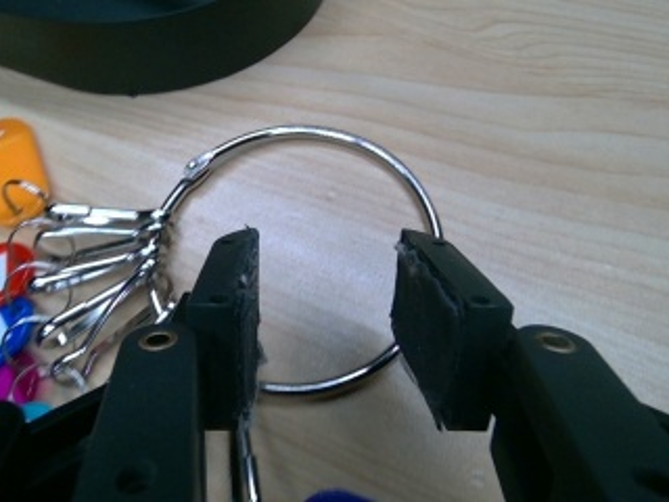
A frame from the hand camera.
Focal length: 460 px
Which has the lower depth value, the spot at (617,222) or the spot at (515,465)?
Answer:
The closer one is the spot at (515,465).
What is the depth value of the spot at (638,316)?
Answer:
13.2 cm from the camera.
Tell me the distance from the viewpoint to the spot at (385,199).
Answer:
Depth: 14.5 cm.
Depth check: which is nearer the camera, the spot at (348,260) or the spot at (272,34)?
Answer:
The nearer one is the spot at (348,260).
